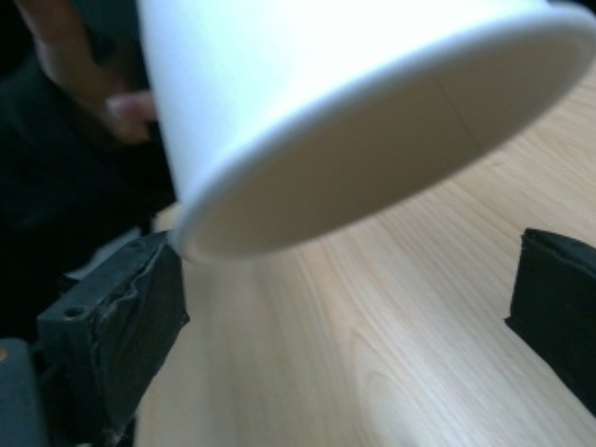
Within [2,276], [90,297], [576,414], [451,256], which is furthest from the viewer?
[2,276]

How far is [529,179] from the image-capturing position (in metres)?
0.305

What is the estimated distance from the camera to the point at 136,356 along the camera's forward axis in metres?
0.074

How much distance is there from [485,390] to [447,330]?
3.7 centimetres

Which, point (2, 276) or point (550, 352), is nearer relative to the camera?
point (550, 352)

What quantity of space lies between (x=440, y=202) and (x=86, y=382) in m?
0.289

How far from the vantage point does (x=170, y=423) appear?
21.1 cm

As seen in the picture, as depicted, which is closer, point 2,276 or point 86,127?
point 86,127

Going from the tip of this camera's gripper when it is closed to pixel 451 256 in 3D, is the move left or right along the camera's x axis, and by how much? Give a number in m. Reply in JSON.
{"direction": "right", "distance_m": 0.087}

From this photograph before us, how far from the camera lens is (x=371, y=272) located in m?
0.266

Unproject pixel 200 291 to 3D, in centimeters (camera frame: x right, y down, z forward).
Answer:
(-7.0, 4.9, 29.4)

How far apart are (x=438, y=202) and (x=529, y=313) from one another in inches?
9.26

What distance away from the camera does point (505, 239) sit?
10.25 inches

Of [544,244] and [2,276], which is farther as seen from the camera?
[2,276]

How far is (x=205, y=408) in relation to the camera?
21.4 centimetres

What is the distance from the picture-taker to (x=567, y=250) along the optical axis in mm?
77

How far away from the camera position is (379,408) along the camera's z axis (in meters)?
0.191

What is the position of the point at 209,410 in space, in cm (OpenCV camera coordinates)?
(-4.6, 9.7, 21.2)

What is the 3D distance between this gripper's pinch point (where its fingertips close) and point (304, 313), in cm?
14.8

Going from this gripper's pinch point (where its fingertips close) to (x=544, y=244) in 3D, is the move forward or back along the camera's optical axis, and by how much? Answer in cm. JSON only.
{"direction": "back", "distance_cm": 2.9}

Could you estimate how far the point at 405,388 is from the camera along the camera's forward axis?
7.68 inches

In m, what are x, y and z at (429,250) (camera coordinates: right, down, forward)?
(0.089, 0.018, 0.270)

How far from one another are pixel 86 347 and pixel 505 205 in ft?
0.960

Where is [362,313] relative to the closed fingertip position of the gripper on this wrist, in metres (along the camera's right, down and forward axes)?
(0.025, 0.047, 0.128)

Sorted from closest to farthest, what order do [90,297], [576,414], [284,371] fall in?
[90,297] → [576,414] → [284,371]

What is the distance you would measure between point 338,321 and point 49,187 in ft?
0.598
